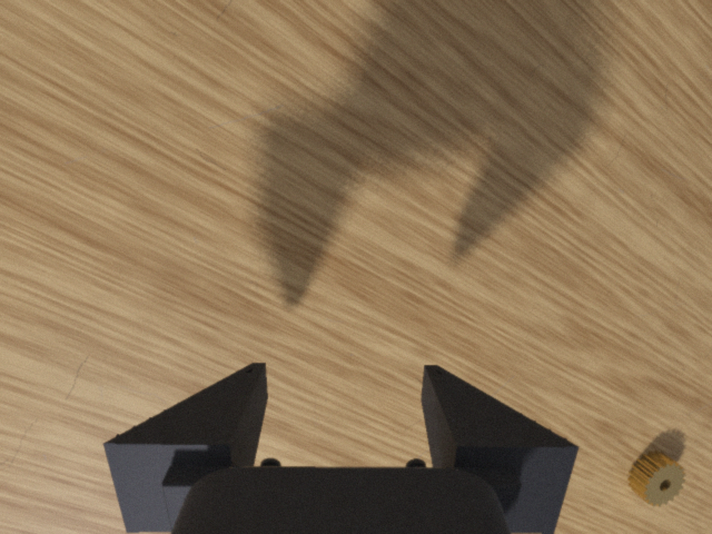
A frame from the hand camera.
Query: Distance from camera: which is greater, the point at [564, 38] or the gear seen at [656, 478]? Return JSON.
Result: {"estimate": "gear seen at [656, 478]"}
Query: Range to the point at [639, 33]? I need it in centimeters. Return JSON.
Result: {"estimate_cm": 17.8}
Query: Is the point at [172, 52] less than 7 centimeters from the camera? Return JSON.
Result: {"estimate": false}
